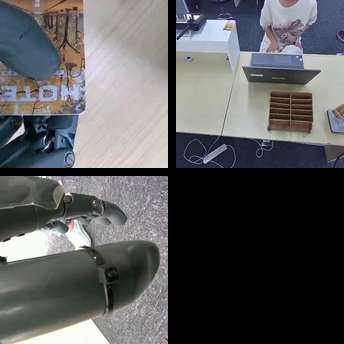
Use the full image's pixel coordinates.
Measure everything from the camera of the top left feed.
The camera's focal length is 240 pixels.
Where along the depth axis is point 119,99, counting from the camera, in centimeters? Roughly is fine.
Maybe 29 cm.
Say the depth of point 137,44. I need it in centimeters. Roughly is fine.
About 28 cm from the camera.
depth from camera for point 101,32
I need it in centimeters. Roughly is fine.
Its depth is about 26 cm.
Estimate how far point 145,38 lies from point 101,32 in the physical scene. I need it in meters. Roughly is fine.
Approximately 0.06 m.
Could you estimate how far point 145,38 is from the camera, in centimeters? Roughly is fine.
That's 29 cm.
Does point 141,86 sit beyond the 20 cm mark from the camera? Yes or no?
yes
